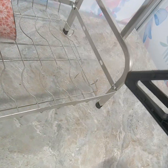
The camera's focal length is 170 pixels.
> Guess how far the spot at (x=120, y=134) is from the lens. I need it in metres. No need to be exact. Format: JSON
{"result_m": 0.41}
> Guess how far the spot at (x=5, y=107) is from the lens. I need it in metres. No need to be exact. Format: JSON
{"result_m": 0.31}
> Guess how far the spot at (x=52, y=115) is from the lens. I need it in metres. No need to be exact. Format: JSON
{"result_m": 0.35}
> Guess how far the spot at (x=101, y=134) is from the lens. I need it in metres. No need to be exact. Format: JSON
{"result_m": 0.38}
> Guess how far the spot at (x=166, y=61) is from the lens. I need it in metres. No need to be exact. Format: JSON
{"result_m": 0.73}
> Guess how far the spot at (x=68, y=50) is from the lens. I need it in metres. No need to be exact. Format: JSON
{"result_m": 0.48}
